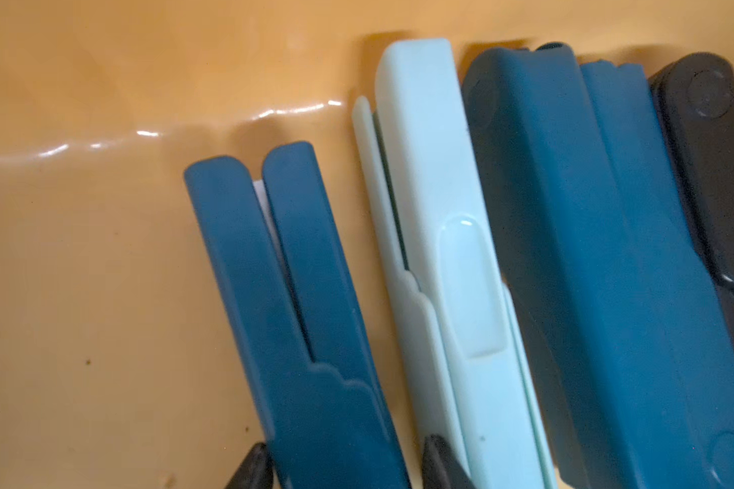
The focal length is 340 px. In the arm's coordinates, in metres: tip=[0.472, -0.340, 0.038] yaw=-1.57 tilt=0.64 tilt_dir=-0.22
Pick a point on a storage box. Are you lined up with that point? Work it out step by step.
Storage box: at (19, 319)
Spot straight below the gripper: (341, 459)
Offset right in the picture ≈ -0.090 m
Offset up in the picture ≈ 0.037 m
Picture right, in the arm's axes = (cos(yaw), sin(yaw)) = (cos(-1.57), sin(-1.57)) = (0.001, -1.000)
Picture up, in the arm's axes = (-sin(yaw), cos(yaw)) = (1.000, 0.001)
Move = offset right · picture right + offset up · picture up = -0.090 · (0.001, -1.000) + 0.037 · (1.000, 0.001) = (0.037, 0.090) m
Target = tip + move = (0.472, -0.340) + (0.037, 0.090) = (0.509, -0.250) m
Length of the move = √(0.037² + 0.090²) = 0.097 m
Lined up (within 0.02 m)? 0.097 ≥ 0.02, so no
